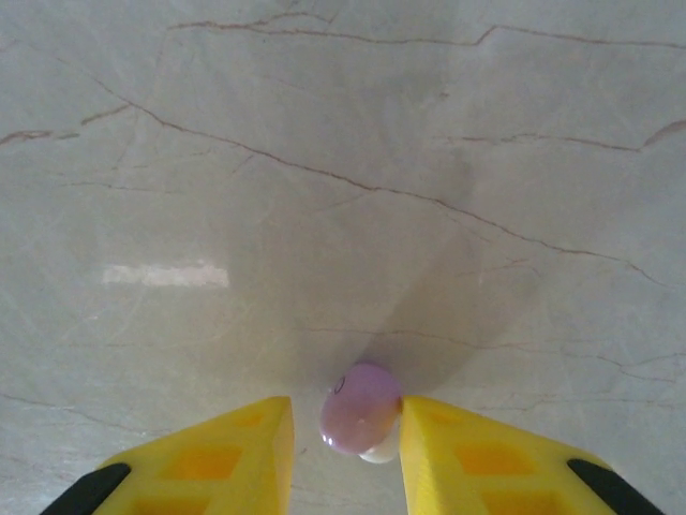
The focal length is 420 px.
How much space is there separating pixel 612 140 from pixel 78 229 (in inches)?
4.04

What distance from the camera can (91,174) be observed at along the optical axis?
7.9 cm

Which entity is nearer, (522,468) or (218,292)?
(522,468)

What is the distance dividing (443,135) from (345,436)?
65 millimetres

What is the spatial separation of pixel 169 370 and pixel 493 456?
0.074m

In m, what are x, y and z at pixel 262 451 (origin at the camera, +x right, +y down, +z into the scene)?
(-0.012, 0.031, 0.067)

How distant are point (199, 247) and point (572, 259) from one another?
75mm

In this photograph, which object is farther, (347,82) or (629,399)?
(629,399)

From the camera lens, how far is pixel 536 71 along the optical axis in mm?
69

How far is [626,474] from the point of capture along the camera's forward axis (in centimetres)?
11.3

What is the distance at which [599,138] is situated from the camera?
0.241 ft

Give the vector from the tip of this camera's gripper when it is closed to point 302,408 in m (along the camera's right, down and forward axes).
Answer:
(-0.010, 0.002, 0.013)

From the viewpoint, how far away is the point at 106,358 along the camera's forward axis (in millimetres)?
100

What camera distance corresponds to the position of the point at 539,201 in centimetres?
7.9

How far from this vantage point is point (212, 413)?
10.8 cm

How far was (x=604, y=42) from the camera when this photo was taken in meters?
0.067

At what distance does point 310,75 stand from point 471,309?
5.7 cm

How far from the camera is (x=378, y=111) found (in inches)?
2.85

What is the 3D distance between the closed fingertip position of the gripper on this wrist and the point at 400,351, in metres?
0.019

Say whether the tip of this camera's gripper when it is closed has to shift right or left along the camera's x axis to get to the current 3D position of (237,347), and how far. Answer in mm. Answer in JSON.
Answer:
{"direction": "left", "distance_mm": 25}

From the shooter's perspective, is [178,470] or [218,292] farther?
[218,292]

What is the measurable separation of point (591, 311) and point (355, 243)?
2.09 inches

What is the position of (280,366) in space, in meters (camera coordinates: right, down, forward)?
(-0.014, 0.025, 0.099)

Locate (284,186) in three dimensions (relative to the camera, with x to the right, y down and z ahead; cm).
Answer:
(-1.0, -1.4, 7.9)

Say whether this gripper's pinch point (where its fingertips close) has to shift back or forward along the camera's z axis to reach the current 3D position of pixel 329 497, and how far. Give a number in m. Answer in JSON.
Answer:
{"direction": "forward", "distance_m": 0.029}
